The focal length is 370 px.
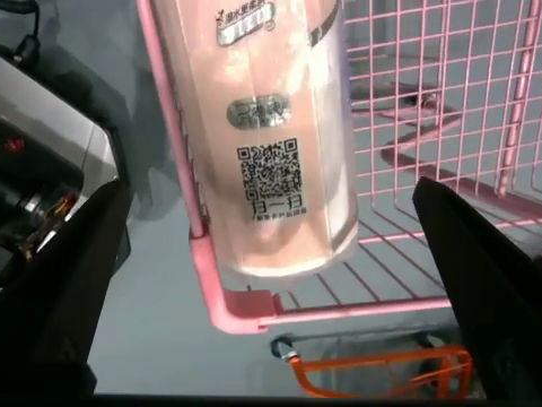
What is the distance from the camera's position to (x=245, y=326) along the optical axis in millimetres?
243

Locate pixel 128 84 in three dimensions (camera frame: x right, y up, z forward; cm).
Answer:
(-32.3, 26.9, 81.1)

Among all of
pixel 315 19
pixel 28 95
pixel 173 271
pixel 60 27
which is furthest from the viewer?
pixel 173 271

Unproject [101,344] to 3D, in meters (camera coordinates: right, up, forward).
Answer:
(-0.521, -0.431, 1.092)

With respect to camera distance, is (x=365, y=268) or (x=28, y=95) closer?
(x=28, y=95)

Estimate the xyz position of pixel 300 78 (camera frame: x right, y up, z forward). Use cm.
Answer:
(1.2, 5.1, 15.2)

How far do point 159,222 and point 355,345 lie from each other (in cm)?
81.7

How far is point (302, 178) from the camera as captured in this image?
168 mm

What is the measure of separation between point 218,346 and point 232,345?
44 millimetres

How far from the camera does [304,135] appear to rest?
6.35 inches

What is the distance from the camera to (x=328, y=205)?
0.179 metres

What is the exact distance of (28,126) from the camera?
60.4 centimetres

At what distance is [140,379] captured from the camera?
118.0 cm

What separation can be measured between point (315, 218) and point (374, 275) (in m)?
1.056

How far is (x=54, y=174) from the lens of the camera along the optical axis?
0.647 m

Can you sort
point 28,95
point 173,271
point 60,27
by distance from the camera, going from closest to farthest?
point 28,95
point 60,27
point 173,271

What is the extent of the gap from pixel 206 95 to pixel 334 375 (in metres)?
1.331

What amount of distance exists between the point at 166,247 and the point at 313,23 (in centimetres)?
91.4

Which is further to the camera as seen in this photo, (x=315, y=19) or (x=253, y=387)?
(x=253, y=387)

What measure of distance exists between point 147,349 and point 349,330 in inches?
26.35

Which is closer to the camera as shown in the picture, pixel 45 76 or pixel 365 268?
pixel 45 76

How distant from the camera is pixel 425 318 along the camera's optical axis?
1.325 metres

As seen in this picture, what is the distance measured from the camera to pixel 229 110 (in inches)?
6.10
